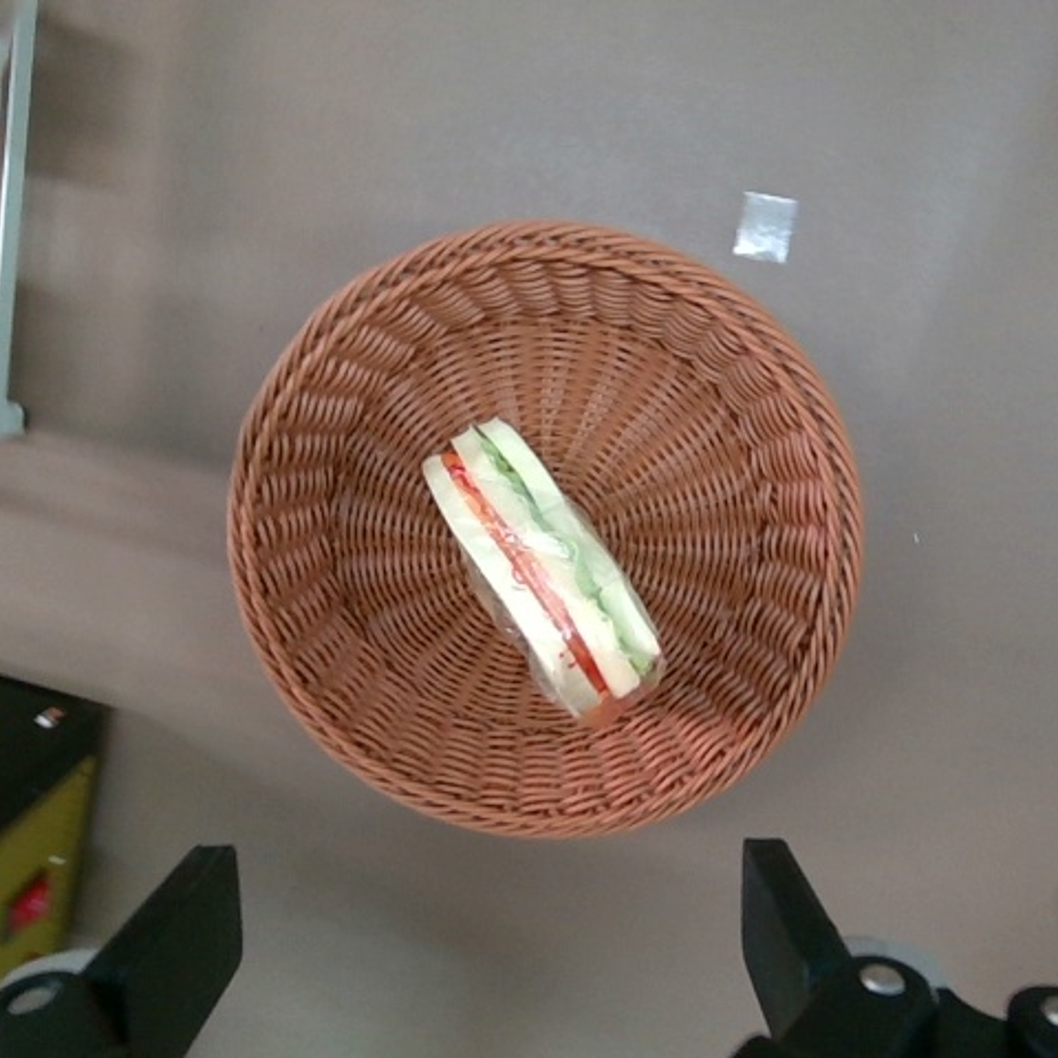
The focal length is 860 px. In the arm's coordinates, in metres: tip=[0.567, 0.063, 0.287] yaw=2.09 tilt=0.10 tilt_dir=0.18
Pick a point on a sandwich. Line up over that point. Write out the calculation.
Sandwich: at (538, 569)
Where the gripper would land: (533, 536)
Error right in the image: about 0.003 m
Error up in the image: about -0.013 m
Image right, in the arm's axes = (cos(yaw), sin(yaw)) = (cos(2.09), sin(2.09)) = (-0.496, 0.868)
Image up, in the arm's axes = (-sin(yaw), cos(yaw)) = (-0.868, -0.496)
Move = error right * image right + error up * image up = 0.003 * (-0.496, 0.868) + (-0.013) * (-0.868, -0.496) = (0.010, 0.009) m
Target = tip + move = (0.567, 0.063) + (0.010, 0.009) = (0.577, 0.072) m
Length of the move = sqrt(0.010^2 + 0.009^2) = 0.013 m
Already lined up (within 0.02 m)? 0.013 < 0.02, so yes
